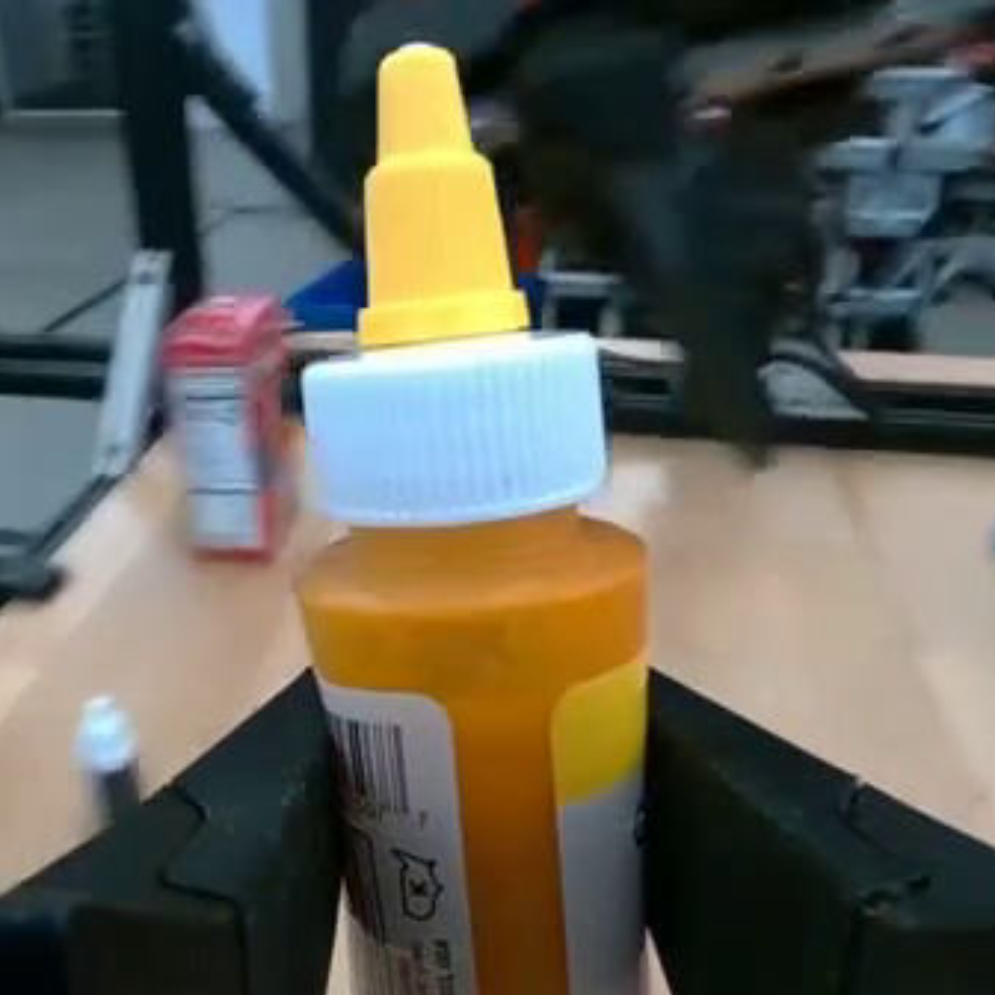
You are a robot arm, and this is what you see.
### Give me the width of the red carton, please.
A) 0.03 meters B) 0.12 meters C) 0.06 meters D) 0.24 meters
C) 0.06 meters

### How far from the camera would you say the yellow squeeze bottle is?
A) 0.08 meters B) 0.16 meters C) 0.04 meters
A) 0.08 meters

### What is the longest dimension of the red carton?
A) 0.13 meters B) 0.22 meters
A) 0.13 meters

### closer one? the red carton / the white cap at pixel (457, 424)
A) the red carton B) the white cap
B) the white cap

### How long would a straight line from the red carton at pixel (229, 330) to the yellow squeeze bottle at pixel (472, 602) be?
A) 0.39 meters B) 0.20 meters C) 0.10 meters D) 0.05 meters
A) 0.39 meters

